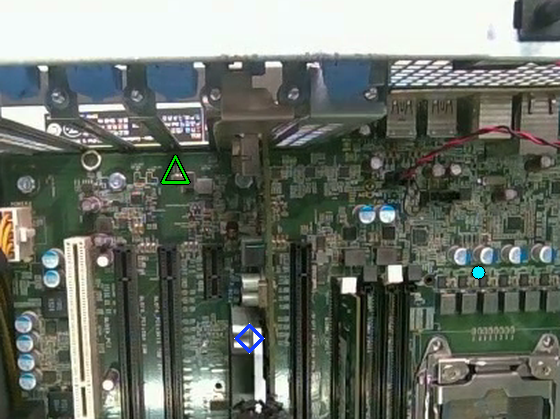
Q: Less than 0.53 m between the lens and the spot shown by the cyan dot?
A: yes
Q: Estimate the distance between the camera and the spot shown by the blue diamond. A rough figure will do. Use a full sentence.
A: The depth at the spot shown by the blue diamond is 0.19 m.
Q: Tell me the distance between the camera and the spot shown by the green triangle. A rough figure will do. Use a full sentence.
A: The estimated depth of the spot shown by the green triangle from the camera is 0.25 m.
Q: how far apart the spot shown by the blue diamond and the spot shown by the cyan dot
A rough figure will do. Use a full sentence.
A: The Euclidean distance from the spot shown by the blue diamond to the spot shown by the cyan dot measures 0.13 m.
